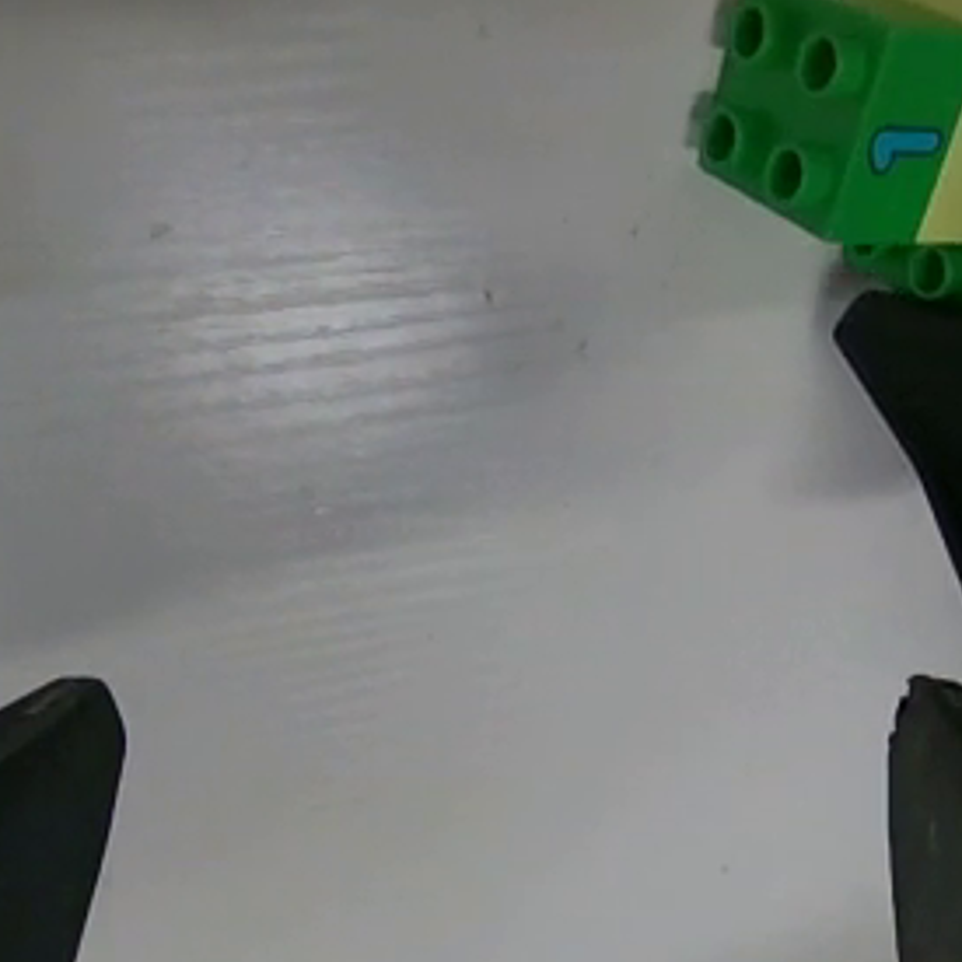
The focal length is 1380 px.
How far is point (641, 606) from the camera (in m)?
0.28
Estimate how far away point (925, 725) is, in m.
0.14
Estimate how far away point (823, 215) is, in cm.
19.9
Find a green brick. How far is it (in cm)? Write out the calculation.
Position in the image: (830, 71)
Edges: (721, 71), (946, 149)
Span in pixels = sqrt((946 - 721)^2 + (149 - 71)^2) = 238 px
Physical span ≈ 3.6 cm
Depth = focal length * physical span / span in pixels = 1380 * 3.6 / 238 = 20.9 cm
